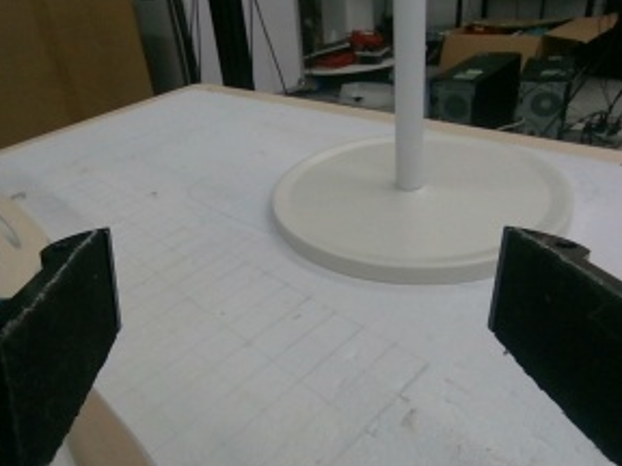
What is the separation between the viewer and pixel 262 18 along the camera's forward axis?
248.4cm

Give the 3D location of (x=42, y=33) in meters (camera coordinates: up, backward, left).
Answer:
(0.759, -1.663, 1.017)

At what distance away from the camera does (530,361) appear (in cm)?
9.3

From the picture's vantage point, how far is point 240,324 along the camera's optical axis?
0.861 feet

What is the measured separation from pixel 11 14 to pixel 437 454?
1999 millimetres

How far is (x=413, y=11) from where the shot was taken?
291 mm

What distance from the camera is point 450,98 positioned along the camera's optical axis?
66.90 inches

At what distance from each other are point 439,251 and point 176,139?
369 millimetres

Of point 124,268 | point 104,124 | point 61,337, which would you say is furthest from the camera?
point 104,124

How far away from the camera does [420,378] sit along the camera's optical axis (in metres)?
0.22

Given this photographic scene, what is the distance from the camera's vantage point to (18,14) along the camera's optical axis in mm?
1593

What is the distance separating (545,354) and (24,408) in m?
0.09

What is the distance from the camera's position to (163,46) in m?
2.28

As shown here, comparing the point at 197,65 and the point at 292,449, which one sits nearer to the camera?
the point at 292,449

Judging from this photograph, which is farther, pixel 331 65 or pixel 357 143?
pixel 331 65

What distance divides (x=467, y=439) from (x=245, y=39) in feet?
5.09

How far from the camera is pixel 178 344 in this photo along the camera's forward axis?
0.828 ft

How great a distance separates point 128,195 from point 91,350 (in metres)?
0.37

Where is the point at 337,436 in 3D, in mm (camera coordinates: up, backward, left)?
(-86, -200, -11)

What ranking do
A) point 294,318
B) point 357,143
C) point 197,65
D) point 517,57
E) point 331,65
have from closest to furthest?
point 294,318
point 357,143
point 197,65
point 517,57
point 331,65

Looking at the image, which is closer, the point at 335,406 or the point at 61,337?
the point at 61,337

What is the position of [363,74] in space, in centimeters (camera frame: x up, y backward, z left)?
(100.7, -303.9, -32.5)

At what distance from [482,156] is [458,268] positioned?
0.15 metres
